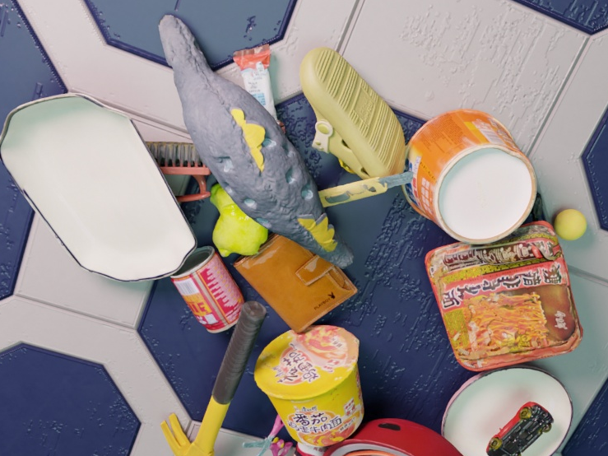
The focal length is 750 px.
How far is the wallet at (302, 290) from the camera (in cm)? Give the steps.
Edge pixels: (264, 243), (328, 313)
True span ≈ 12.2 cm
Span in pixels = √((328 − 264)² + (313 − 243)²) = 95 px
Depth = focal length × true span ÷ span in pixels = 750 × 12.2 ÷ 95 = 96.3 cm
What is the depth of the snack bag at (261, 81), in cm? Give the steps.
Edge pixels: (266, 44), (281, 129)
True span ≈ 10.0 cm
Span in pixels = √((281 − 266)² + (129 − 44)²) = 86 px
Depth = focal length × true span ÷ span in pixels = 750 × 10.0 ÷ 86 = 87.2 cm
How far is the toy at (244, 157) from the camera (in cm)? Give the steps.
Edge pixels: (164, 15), (341, 267)
True span ≈ 34.2 cm
Span in pixels = √((341 − 164)² + (267 − 15)²) = 308 px
Depth = focal length × true span ÷ span in pixels = 750 × 34.2 ÷ 308 = 83.3 cm
